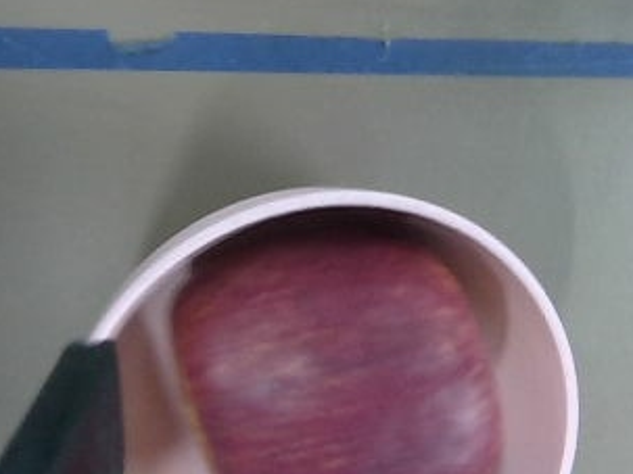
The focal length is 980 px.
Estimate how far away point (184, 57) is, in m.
0.246
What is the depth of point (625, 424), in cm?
30.2
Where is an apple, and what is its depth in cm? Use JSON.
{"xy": [331, 351], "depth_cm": 20.5}
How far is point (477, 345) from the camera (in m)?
0.218
